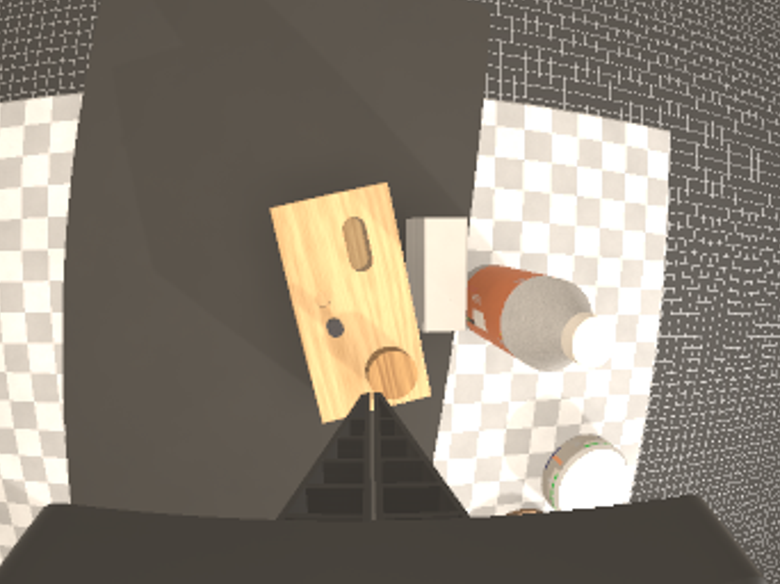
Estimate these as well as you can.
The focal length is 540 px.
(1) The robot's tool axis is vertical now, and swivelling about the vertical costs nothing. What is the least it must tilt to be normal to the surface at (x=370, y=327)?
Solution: approximately 0 degrees
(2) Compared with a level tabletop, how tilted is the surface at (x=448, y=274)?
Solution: approximately 0 degrees
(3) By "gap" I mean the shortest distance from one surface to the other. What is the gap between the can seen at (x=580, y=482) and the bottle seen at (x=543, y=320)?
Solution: approximately 131 millimeters
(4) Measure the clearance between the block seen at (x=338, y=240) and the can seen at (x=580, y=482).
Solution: approximately 168 millimeters
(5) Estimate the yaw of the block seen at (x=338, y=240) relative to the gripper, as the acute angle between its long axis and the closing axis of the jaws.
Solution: approximately 79 degrees
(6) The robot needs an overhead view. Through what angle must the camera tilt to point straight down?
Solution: approximately 12 degrees
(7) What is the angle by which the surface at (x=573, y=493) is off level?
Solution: approximately 0 degrees
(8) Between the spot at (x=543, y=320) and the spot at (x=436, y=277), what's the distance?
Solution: approximately 92 millimeters
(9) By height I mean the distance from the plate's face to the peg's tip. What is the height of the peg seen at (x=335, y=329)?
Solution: approximately 14 millimeters
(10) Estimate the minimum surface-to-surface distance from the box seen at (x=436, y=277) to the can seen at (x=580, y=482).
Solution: approximately 177 millimeters
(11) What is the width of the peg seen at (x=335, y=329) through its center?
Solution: approximately 11 millimeters
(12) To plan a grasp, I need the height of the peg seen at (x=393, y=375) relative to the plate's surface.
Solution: approximately 15 millimeters
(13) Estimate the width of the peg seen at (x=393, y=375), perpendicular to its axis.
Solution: approximately 34 millimeters
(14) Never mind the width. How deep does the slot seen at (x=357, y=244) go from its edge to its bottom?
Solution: approximately 25 millimeters
